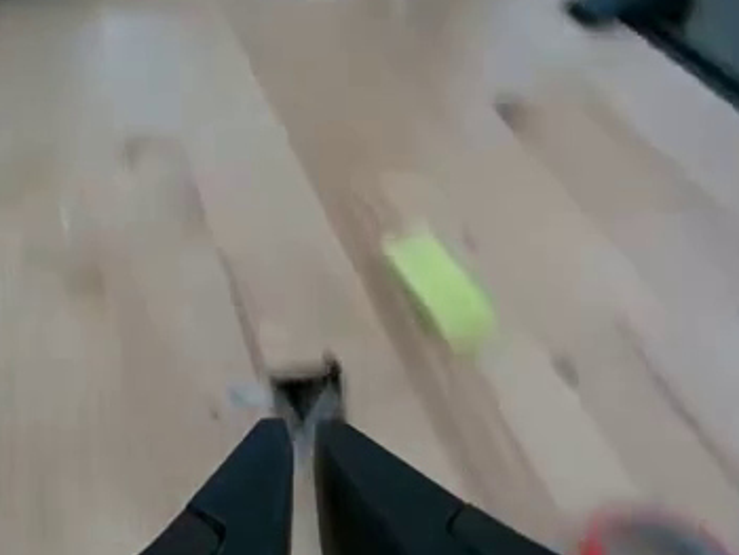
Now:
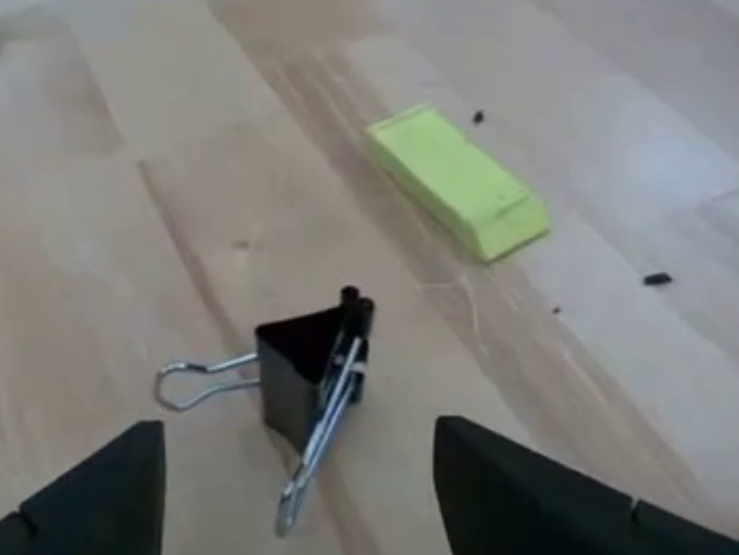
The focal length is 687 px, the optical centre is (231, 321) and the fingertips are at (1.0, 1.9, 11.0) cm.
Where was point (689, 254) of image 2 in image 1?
[597, 359]
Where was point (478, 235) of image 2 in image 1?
[442, 329]
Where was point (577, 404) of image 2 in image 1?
[490, 456]
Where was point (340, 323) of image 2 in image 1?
[327, 379]
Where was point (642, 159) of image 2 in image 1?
[584, 285]
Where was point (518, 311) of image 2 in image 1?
[466, 390]
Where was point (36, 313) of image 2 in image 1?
[142, 354]
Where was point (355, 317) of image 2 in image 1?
[333, 374]
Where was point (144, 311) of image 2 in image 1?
[211, 358]
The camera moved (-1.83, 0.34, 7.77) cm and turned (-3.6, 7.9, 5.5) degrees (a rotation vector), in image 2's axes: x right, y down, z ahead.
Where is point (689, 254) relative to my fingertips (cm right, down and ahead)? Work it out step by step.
Same point in image 1: (597, 359)
Lens distortion: small
Corrected for the turn = (597, 359) rotated by (3.6, -7.9, -5.5) degrees = (483, 286)
Parallax in x = 483 - 689 = -206 px
Pixels from centre = 483 - 231 = 252 px
Depth = (focal length * move right - pixels from centre * move ahead) / parallax = (687 * (-1.83) - 252 * 7.77) / (-206) = (-1257.21 - 1958.04) / (-206) = -3215.25 / (-206) = 15.6 cm
Right of the camera = (x - centre x) * depth / focal length = (689 - 231) * 15.6 / 687 = 10.4 cm
Down from the camera = (y - centre y) * depth / focal length = (254 - 321) * 15.6 / 687 = -1.5 cm
Offset = (right, down, depth) - fingertips = (10.4, -1.5, 15.6) - (1.0, 1.9, 11.0) = (9.4, -3.4, 4.6) cm
Between the fingers? no
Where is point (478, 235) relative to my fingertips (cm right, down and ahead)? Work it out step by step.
Same point in image 1: (442, 329)
Lens distortion: small
Corrected for the turn = (442, 329) rotated by (3.6, -7.9, -5.5) degrees = (340, 271)
Parallax in x = 340 - 478 = -138 px
Pixels from centre = 340 - 231 = 109 px
Depth = (focal length * move right - pixels from centre * move ahead) / parallax = (687 * (-1.83) - 109 * 7.77) / (-138) = (-1257.21 - 846.93) / (-138) = -2104.14 / (-138) = 15.2 cm
Right of the camera = (x - centre x) * depth / focal length = (478 - 231) * 15.2 / 687 = 5.5 cm
Down from the camera = (y - centre y) * depth / focal length = (235 - 321) * 15.2 / 687 = -1.9 cm
Offset = (right, down, depth) - fingertips = (5.5, -1.9, 15.2) - (1.0, 1.9, 11.0) = (4.5, -3.8, 4.2) cm
Between the fingers? no
